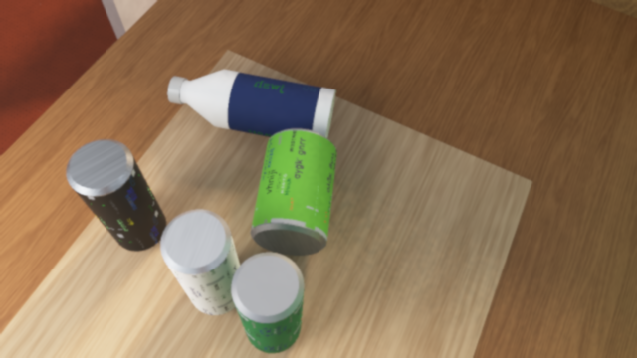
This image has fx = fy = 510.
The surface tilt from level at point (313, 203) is 32 degrees.
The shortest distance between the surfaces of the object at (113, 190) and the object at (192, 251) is 5.2cm.
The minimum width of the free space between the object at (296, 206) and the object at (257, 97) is 1.1cm.
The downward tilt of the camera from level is 62 degrees.
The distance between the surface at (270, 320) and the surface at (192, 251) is 7.8cm.
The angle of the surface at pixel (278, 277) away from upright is 90 degrees.
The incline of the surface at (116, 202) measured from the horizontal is 90 degrees.
